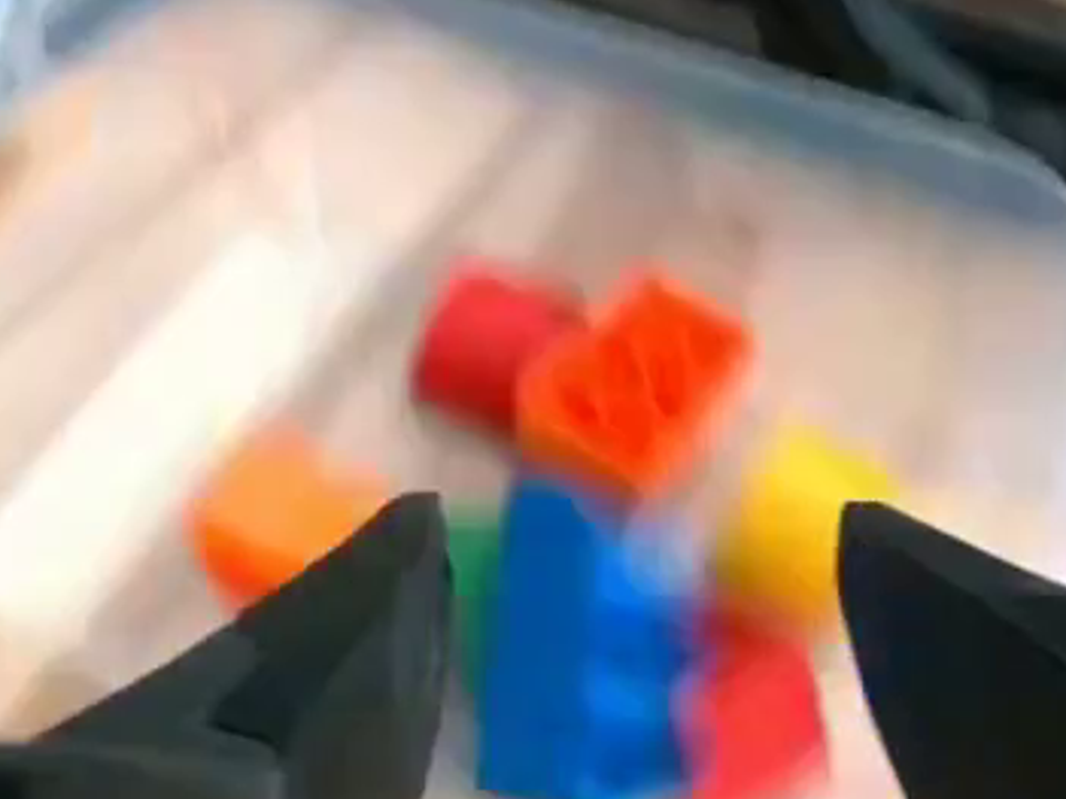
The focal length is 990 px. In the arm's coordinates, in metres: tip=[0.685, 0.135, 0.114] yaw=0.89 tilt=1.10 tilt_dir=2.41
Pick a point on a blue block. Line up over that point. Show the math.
Blue block: pixel (590, 636)
Spot straight below the gripper: (594, 753)
Error right in the picture ≈ -0.001 m
Error up in the picture ≈ 0.017 m
Picture right, in the arm's axes = (cos(yaw), sin(yaw)) = (cos(0.89), sin(0.89)) = (0.629, 0.777)
Picture up, in the arm's axes = (-sin(yaw), cos(yaw)) = (-0.777, 0.629)
Move = error right × picture right + error up × picture up = -0.001 × (0.629, 0.777) + 0.017 × (-0.777, 0.629) = (-0.014, 0.010) m
Goal = tip + move = (0.685, 0.135) + (-0.014, 0.010) = (0.671, 0.145) m
Length of the move = √((-0.014)² + 0.010²) = 0.017 m
Already lined up (within 0.02 m)? 0.017 < 0.02, so yes
